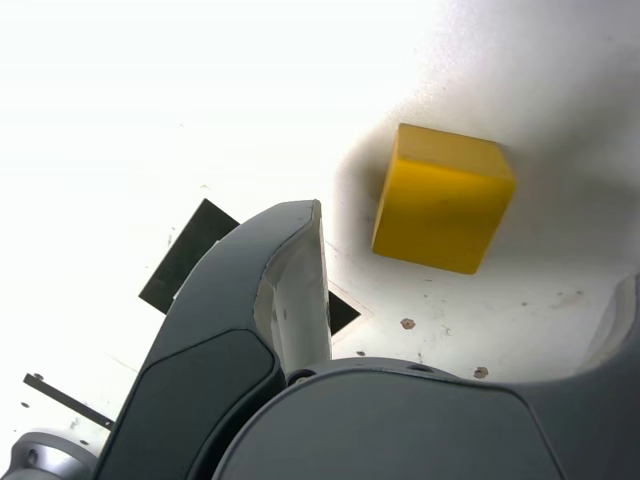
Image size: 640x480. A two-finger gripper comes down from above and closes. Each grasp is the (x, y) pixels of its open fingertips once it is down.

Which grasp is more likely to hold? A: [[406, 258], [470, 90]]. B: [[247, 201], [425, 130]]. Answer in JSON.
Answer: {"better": "A", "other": "finger_hits_object"}

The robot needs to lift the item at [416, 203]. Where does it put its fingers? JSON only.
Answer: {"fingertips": [[359, 174], [513, 199]]}

